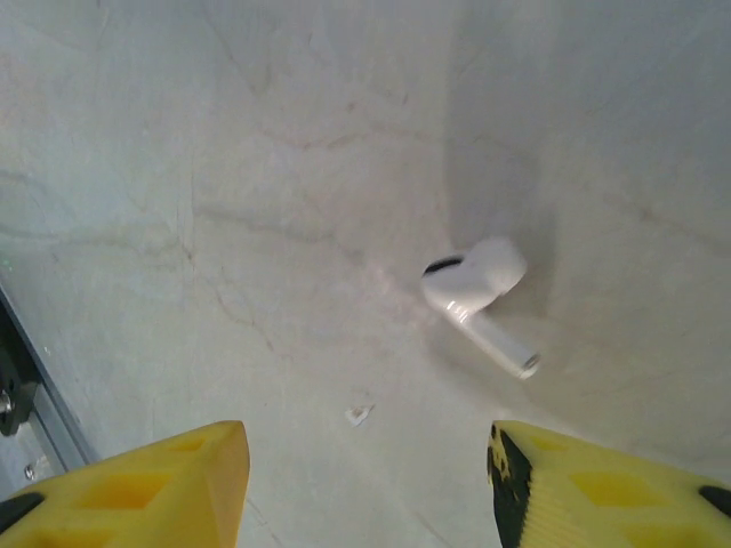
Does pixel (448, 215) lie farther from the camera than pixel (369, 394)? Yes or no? No.
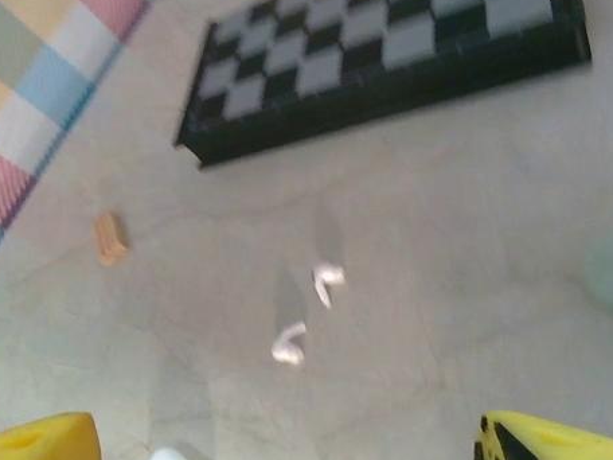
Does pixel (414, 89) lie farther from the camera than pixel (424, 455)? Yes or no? Yes.
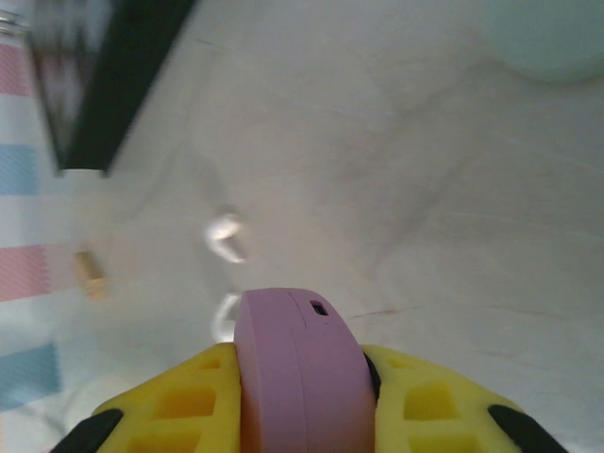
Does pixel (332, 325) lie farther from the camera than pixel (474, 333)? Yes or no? No.
